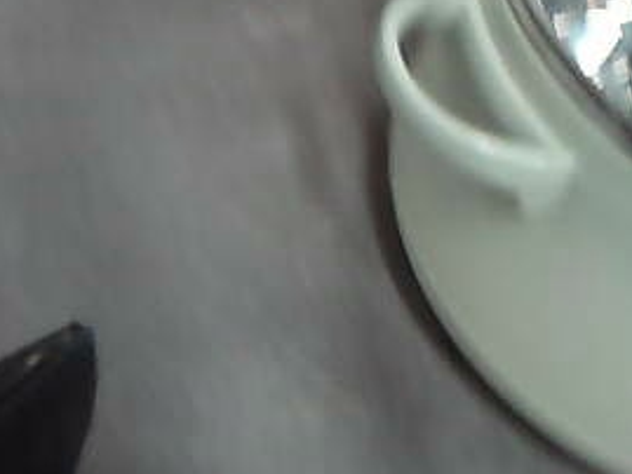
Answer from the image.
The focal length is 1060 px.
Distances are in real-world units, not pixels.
Tell me the distance between the spot at 74,449 and the spot at 292,461.
214 mm

I want to know how far the spot at 292,461 is from the camera.
339 mm

nearer the camera? the spot at 280,202 or the spot at 555,59
The spot at 555,59

Estimate the distance from the camera to the spot at 74,449.
131 mm

